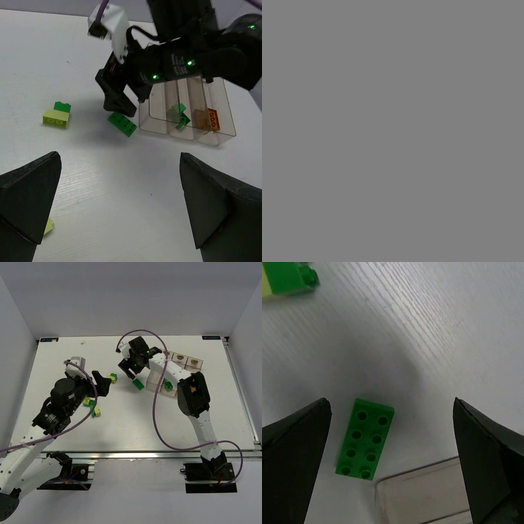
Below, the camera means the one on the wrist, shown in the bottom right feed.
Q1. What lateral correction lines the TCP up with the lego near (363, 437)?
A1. left by 2.4 centimetres

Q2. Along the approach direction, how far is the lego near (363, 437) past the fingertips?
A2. 0.8 centimetres

